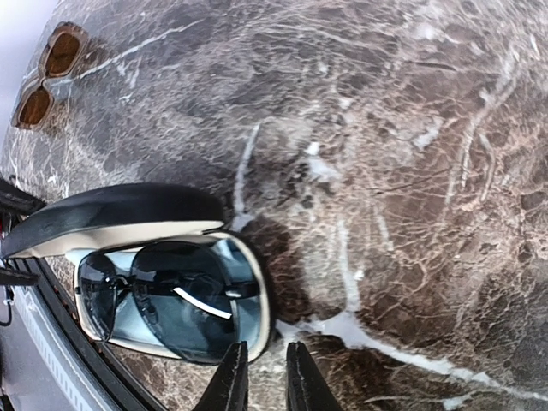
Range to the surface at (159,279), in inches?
Depth: 4.4in.
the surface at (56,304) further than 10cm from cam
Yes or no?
Yes
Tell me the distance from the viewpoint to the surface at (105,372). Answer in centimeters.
About 18.3cm from the camera.
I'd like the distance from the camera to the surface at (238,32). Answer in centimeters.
Looks like 14.9cm.
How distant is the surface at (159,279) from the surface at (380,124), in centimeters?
Estimated: 10.9cm.
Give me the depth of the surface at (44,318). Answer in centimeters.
Approximately 23.7cm.
